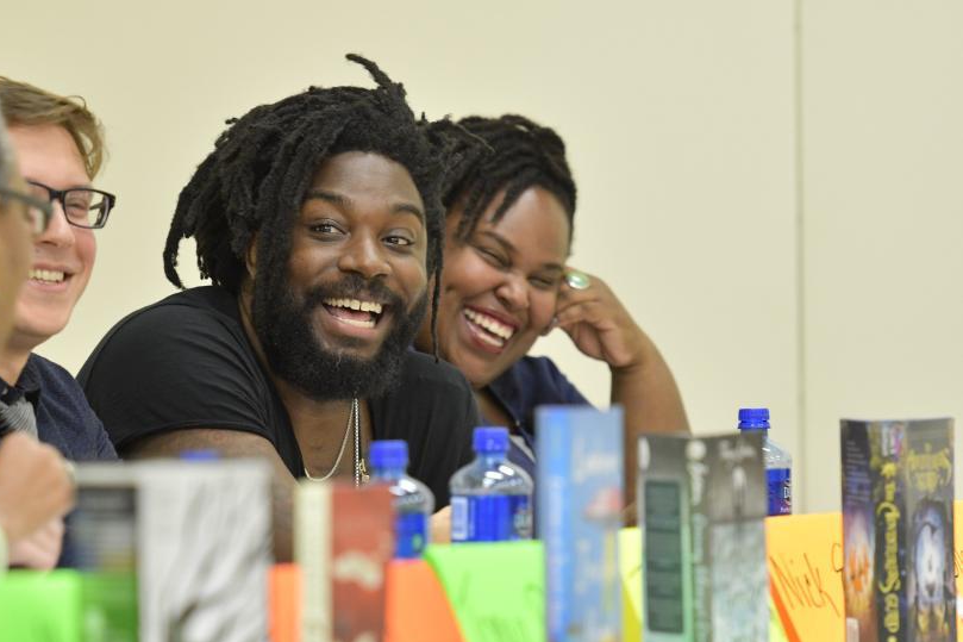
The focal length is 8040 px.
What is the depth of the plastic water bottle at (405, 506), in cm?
626.4
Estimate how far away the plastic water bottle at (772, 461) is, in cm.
680.9
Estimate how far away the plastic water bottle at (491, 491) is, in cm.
646.1
